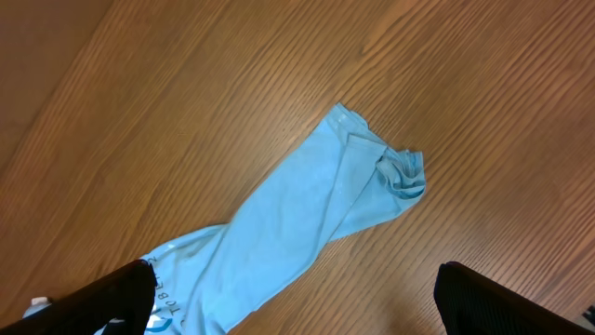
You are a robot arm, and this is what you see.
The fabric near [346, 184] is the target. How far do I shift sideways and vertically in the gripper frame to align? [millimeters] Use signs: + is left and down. [-66, 118]
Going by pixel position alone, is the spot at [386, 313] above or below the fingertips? below
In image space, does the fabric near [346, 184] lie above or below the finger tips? above
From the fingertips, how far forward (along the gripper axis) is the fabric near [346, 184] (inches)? 11.2
